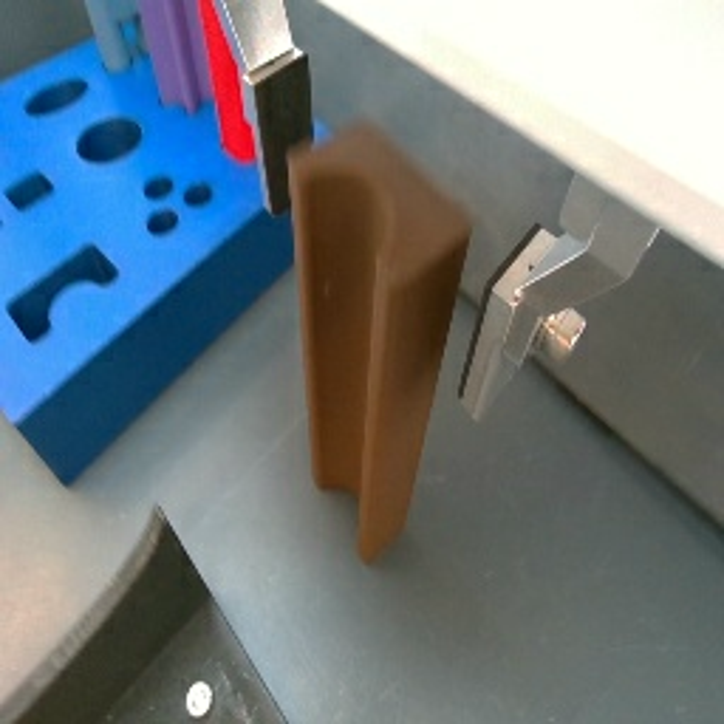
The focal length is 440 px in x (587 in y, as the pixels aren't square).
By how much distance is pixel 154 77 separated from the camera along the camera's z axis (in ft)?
1.107

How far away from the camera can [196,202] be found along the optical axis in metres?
0.285

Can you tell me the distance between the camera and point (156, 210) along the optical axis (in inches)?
10.50

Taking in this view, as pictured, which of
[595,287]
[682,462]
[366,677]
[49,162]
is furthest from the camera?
[49,162]

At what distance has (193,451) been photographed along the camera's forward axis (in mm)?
249

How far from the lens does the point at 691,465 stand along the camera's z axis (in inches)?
9.19

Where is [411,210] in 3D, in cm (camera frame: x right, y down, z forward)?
(1.5, -2.9, 11.4)

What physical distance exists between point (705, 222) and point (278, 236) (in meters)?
0.252

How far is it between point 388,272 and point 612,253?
1.93 inches

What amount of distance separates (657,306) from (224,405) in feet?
0.817

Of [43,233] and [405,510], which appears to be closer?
[405,510]

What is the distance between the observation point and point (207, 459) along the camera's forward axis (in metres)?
0.247

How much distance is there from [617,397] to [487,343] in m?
0.168

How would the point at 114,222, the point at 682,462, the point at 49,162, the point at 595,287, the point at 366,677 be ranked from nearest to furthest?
the point at 595,287, the point at 366,677, the point at 682,462, the point at 114,222, the point at 49,162

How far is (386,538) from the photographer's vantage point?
218 millimetres

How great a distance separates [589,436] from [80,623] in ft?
0.854

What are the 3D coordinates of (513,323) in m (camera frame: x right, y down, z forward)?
(0.043, -0.008, 0.119)

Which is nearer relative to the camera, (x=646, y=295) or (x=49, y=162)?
(x=646, y=295)

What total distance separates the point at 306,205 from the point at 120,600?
0.122m

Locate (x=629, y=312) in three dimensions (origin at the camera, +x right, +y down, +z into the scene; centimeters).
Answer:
(15.6, -2.1, 24.8)

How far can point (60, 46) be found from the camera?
1.392 ft

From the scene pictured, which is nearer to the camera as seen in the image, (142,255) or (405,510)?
(405,510)

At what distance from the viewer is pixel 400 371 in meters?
0.129
